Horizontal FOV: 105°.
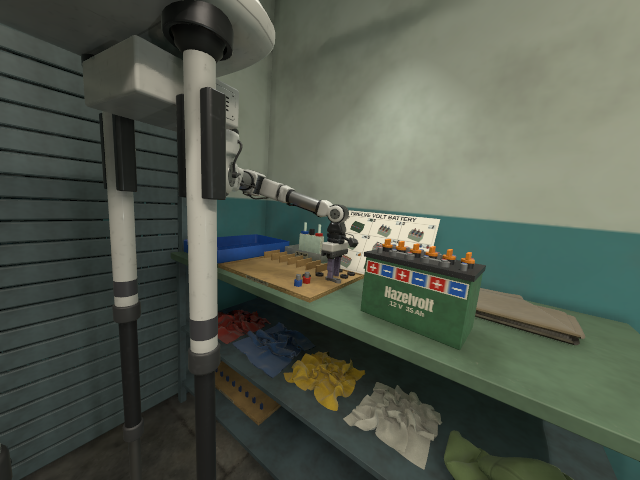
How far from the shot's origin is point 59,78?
0.849 metres

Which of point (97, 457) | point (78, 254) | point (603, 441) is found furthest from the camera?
point (97, 457)

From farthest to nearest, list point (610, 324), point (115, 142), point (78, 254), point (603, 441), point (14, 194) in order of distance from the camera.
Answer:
point (78, 254), point (14, 194), point (610, 324), point (115, 142), point (603, 441)

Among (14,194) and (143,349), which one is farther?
(143,349)

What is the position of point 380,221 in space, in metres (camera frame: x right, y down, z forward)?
(0.276, -0.084, 1.124)

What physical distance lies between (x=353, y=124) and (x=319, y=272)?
2.600 feet

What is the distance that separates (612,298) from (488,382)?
2.324ft

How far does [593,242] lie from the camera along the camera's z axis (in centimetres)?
79.7

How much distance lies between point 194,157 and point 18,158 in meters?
0.888

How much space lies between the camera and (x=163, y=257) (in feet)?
3.951

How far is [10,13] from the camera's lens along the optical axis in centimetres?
38.3

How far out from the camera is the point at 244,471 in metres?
1.014

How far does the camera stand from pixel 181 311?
4.066ft

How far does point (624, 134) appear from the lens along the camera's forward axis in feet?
2.433

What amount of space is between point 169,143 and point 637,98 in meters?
1.687

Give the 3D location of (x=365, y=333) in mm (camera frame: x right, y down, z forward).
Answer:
(109, 225, 592)

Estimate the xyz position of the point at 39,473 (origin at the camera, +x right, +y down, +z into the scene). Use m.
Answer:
(-1.083, 0.901, 0.952)

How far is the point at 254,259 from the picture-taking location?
1.142 meters

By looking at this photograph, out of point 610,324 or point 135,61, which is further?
point 610,324

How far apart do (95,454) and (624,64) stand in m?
2.348

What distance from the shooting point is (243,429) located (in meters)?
1.057

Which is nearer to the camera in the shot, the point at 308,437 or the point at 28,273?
the point at 28,273

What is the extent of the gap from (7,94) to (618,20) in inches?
73.64
